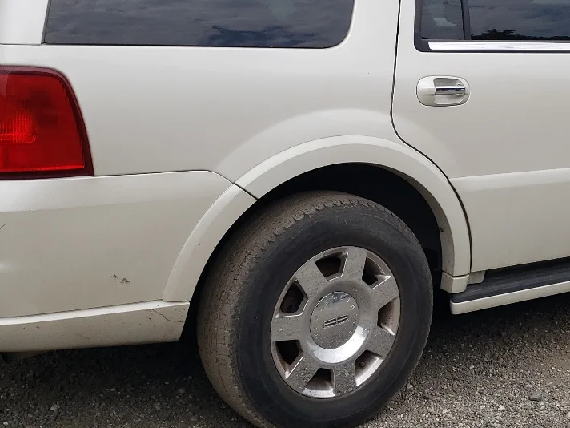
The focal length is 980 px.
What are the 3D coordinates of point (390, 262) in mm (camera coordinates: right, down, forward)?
(360, 164, 3332)

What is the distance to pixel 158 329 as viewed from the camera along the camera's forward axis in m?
3.12

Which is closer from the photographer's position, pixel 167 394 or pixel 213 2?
pixel 213 2

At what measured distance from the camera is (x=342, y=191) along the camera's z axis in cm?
344

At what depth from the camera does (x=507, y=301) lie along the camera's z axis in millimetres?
3697

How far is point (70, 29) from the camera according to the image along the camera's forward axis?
283 centimetres

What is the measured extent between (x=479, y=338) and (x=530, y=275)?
2.02 ft

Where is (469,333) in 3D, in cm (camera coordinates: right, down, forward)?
(83, 53, 437)

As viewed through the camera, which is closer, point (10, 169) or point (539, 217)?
point (10, 169)

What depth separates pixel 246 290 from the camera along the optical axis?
309 centimetres

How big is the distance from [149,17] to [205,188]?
1.77 feet

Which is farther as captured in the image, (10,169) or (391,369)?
(391,369)

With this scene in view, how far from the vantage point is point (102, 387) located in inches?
151

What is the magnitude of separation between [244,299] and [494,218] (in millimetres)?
1049

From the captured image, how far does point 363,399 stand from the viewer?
342cm

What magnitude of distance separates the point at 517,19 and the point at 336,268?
1.21 metres

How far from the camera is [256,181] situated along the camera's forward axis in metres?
3.07

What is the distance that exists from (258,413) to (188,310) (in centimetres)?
41

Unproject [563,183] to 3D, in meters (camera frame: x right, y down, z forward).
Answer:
(1.08, -0.12, 3.70)

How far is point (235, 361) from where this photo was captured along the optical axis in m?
3.13

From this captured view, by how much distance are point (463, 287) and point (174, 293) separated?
1139 mm
